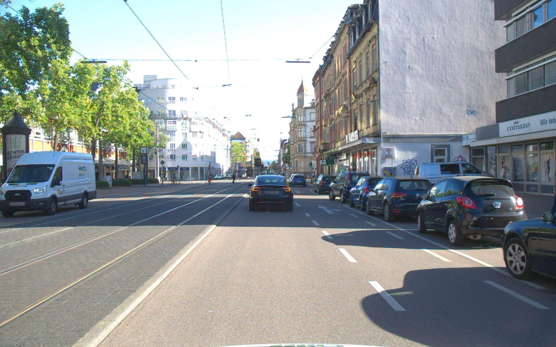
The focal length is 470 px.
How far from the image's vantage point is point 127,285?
6.72m

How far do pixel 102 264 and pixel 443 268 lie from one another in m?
6.08

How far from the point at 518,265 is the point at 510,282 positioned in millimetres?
277

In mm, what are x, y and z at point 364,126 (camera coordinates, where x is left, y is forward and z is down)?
(-7176, 40946, -3693)

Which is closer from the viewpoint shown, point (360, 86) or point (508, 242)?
point (508, 242)

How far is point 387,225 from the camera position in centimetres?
1460

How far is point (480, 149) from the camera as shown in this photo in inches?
1376

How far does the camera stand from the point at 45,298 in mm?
6139

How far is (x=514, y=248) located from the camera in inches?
286

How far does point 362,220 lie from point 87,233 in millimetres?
8814

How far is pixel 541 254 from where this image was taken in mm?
6624

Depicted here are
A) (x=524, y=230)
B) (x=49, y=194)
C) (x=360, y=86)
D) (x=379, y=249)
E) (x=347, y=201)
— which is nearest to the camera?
(x=524, y=230)

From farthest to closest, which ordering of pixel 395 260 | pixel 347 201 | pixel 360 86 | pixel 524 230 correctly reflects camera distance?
pixel 360 86 > pixel 347 201 > pixel 395 260 > pixel 524 230

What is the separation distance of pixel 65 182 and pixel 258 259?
576 inches

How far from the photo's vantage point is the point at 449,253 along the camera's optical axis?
978cm

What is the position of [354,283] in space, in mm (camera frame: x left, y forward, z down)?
(-1087, 7077, 1626)

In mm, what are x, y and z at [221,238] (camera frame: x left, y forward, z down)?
(1503, 11564, 1595)

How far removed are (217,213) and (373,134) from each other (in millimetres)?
21435

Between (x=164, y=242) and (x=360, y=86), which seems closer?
(x=164, y=242)

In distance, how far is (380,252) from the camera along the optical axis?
9720 mm

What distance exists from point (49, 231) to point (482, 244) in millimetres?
11219

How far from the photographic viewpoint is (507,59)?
26789 mm

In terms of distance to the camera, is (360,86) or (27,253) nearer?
(27,253)
